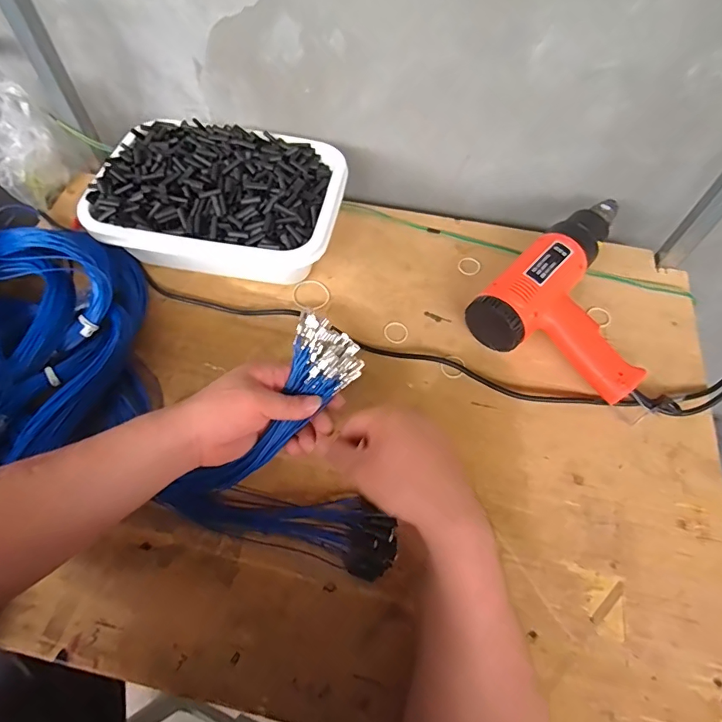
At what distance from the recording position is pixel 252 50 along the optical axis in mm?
594

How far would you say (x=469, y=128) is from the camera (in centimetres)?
61.8

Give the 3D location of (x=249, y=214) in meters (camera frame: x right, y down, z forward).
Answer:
(-0.129, -0.169, 0.538)

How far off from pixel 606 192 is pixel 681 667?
562 millimetres

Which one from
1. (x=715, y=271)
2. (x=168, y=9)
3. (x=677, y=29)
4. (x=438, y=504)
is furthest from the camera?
(x=715, y=271)

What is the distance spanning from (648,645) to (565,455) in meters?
0.18

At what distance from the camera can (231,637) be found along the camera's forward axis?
1.330 feet

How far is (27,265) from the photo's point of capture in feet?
1.68

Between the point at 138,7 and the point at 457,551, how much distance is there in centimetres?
73.1

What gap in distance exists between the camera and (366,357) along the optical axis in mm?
555

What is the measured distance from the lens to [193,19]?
0.58 metres

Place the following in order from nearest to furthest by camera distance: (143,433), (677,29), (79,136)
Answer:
(143,433) → (677,29) → (79,136)

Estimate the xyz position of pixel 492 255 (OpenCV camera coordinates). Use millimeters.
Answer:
(179, -144, 636)

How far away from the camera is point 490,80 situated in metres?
0.57

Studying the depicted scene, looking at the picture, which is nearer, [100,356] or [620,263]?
[100,356]

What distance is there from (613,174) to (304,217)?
42.3 cm

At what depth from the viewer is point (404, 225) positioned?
65.7cm

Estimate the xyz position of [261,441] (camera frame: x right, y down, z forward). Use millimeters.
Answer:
(-96, 78, 450)

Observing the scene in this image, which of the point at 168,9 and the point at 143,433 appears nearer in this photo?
the point at 143,433

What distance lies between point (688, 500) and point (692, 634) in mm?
124

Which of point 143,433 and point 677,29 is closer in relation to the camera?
point 143,433

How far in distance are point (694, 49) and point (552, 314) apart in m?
0.32

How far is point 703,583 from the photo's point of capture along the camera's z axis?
43.8 centimetres
